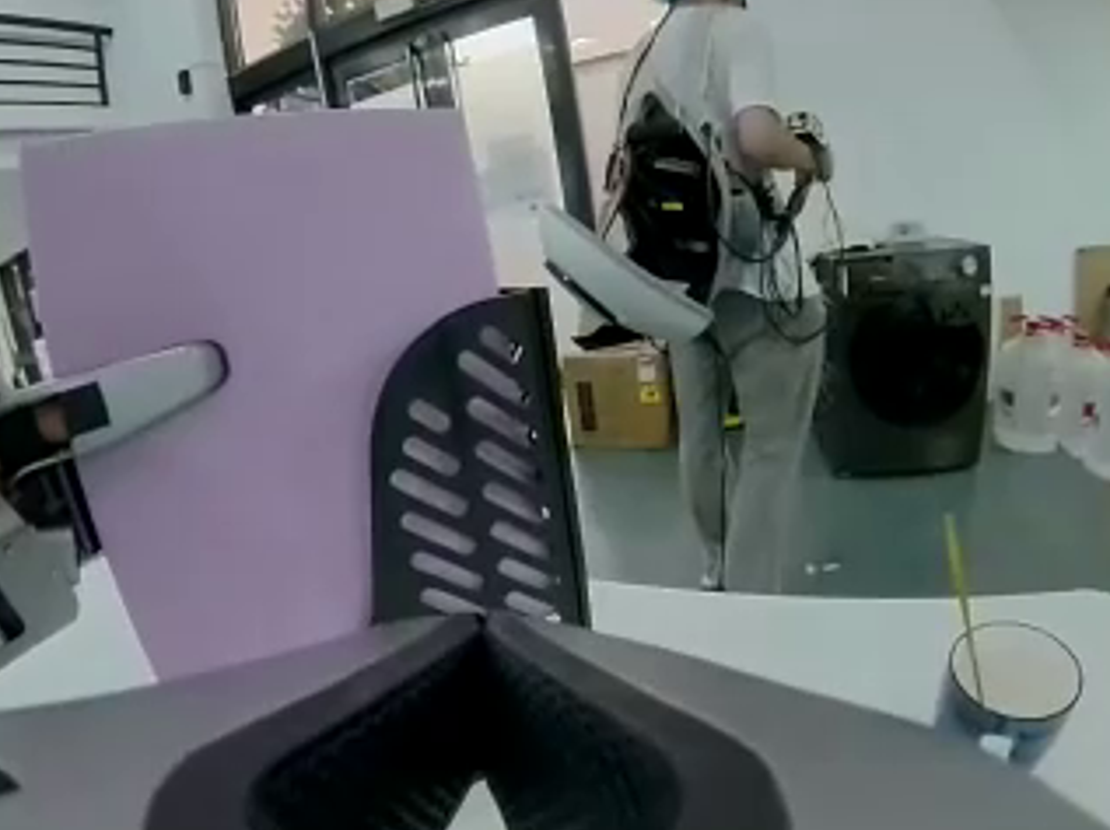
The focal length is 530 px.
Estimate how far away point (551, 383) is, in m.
0.289
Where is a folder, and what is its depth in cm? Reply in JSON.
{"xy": [257, 397], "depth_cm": 25.1}
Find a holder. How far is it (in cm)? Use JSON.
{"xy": [481, 464], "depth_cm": 27.8}
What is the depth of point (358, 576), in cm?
26.8
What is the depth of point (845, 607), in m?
0.396
